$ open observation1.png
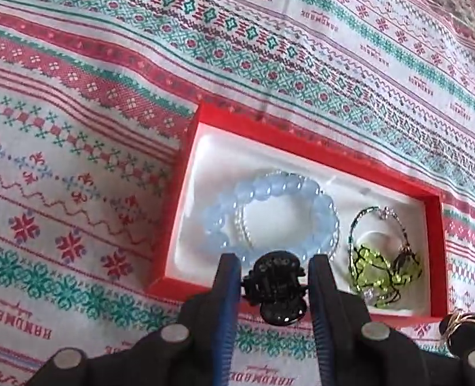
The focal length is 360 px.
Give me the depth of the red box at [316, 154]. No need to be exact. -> ~20 cm
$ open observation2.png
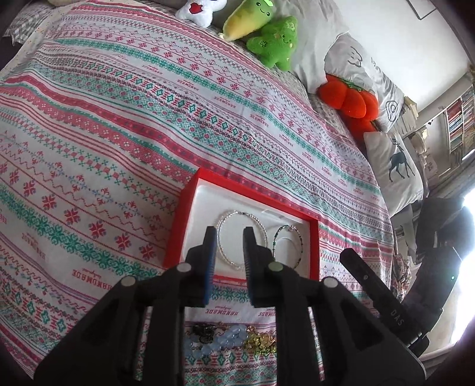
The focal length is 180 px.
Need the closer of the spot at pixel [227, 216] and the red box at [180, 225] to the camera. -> The red box at [180, 225]
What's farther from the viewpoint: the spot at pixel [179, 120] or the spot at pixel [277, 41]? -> The spot at pixel [277, 41]
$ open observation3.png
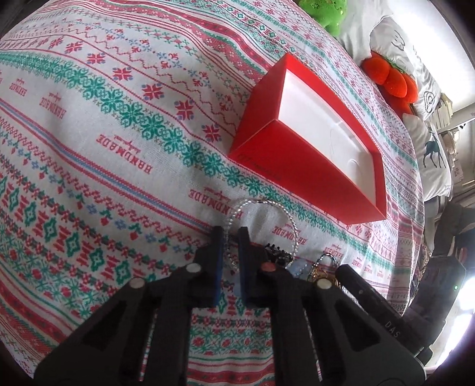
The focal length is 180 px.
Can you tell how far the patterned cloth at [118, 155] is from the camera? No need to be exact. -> ~9 cm
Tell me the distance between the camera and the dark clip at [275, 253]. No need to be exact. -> ~12 cm
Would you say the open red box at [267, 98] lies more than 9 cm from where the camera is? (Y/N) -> Y
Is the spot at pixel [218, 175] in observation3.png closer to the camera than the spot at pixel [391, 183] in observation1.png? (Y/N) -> Y
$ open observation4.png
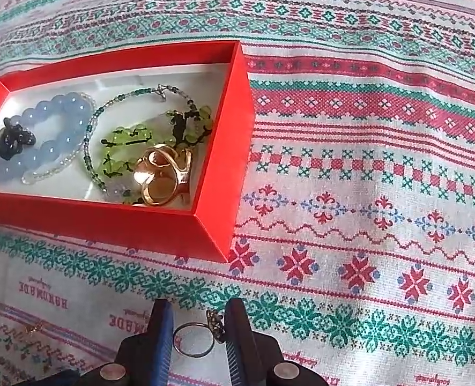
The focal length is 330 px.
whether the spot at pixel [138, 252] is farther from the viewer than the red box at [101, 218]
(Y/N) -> Y
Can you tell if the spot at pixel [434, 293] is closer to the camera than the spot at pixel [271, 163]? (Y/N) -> Y
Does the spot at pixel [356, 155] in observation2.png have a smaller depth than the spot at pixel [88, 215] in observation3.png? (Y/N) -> N
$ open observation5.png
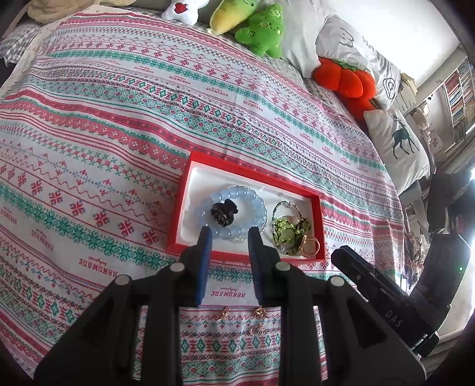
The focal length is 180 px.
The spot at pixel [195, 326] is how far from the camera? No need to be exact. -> ~15 cm
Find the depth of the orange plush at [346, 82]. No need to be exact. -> ~54 cm
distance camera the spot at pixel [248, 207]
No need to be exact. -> ~19 cm
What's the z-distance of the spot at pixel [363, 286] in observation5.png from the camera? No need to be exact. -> ~11 cm
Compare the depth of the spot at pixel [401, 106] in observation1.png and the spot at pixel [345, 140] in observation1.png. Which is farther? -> The spot at pixel [401, 106] in observation1.png
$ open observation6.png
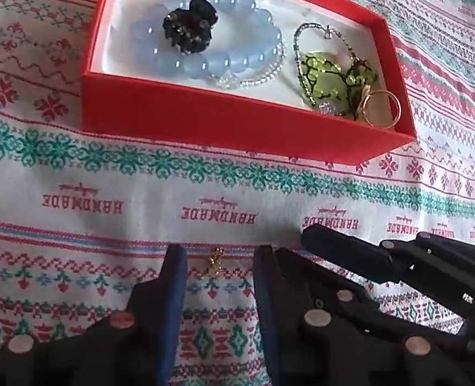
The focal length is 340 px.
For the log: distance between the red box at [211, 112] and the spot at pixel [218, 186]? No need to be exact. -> ~4 cm
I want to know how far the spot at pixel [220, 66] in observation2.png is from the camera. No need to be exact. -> ~29 cm
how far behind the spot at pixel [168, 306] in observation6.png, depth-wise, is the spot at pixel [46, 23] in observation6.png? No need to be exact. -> ~6 cm
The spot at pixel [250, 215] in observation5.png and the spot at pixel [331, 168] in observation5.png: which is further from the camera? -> The spot at pixel [331, 168] in observation5.png
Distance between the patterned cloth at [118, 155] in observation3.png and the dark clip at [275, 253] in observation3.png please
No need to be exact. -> ~12 cm
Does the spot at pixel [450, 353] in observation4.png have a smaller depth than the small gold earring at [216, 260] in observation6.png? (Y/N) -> Y
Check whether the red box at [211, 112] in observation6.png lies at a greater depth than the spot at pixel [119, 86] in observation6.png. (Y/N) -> Y
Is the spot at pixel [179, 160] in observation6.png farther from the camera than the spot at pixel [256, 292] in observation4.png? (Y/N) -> Y
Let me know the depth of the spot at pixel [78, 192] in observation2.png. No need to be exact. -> ~13 cm
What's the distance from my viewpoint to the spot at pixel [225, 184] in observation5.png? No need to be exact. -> ~19 cm
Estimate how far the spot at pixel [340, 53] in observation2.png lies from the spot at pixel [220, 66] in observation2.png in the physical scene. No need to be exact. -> ~70 cm
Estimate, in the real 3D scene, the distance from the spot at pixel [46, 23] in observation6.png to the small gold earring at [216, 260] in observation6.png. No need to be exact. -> ~16 cm
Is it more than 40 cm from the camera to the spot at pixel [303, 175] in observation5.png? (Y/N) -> N
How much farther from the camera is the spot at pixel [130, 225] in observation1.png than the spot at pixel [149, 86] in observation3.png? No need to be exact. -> 9 cm
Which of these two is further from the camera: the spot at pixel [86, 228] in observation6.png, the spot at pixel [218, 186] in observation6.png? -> The spot at pixel [218, 186] in observation6.png
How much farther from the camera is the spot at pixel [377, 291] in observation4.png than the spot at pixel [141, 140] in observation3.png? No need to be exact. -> 3 cm
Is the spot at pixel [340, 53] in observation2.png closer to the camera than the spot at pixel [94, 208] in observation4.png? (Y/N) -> N
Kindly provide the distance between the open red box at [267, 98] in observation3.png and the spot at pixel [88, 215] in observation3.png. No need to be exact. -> ~13 cm
